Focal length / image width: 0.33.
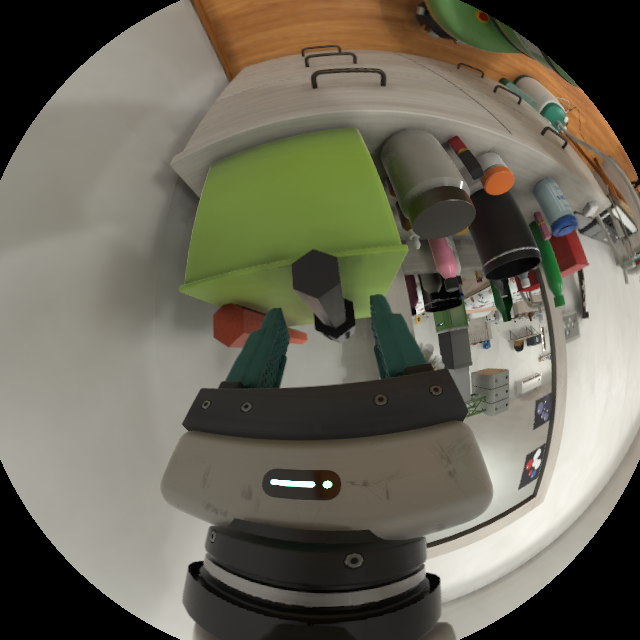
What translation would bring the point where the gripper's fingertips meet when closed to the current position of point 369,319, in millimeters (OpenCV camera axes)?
(120, 0, 369)

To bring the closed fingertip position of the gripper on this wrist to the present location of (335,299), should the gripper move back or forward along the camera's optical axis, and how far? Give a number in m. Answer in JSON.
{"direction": "back", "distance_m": 0.022}

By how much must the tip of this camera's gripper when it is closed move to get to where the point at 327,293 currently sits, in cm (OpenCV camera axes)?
(-0.2, -1.3, -4.2)

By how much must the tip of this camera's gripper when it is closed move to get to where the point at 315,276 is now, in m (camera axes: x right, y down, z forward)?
(-0.008, -0.022, -0.042)

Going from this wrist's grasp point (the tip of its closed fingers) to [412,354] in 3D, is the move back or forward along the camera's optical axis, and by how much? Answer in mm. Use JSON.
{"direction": "back", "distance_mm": 69}

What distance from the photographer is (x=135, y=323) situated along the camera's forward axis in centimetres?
19.7

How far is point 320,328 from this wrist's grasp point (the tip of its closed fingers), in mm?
88

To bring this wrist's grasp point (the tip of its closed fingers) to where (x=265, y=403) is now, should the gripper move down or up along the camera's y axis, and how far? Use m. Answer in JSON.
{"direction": "down", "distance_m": 0.029}

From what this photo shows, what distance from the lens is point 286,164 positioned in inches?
6.88

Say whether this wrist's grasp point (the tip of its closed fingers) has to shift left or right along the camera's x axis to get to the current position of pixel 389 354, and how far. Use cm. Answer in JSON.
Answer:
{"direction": "right", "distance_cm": 2.5}

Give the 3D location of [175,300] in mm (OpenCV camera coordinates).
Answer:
(-233, -31, 283)

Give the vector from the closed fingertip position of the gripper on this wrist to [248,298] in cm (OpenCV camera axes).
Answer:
(-8.3, -2.2, 6.5)

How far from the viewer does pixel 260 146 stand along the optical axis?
18.9cm

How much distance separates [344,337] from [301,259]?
183mm

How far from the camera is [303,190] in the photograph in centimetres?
16.5

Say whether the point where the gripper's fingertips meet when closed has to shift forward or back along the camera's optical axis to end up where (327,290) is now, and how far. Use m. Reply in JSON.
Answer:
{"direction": "back", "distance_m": 0.044}

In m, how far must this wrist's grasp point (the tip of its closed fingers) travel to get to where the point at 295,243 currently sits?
0.06

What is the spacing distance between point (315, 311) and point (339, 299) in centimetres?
3.3

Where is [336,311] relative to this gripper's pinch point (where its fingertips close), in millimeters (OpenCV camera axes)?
(7, -5, 10)

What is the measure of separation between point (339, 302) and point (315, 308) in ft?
0.06
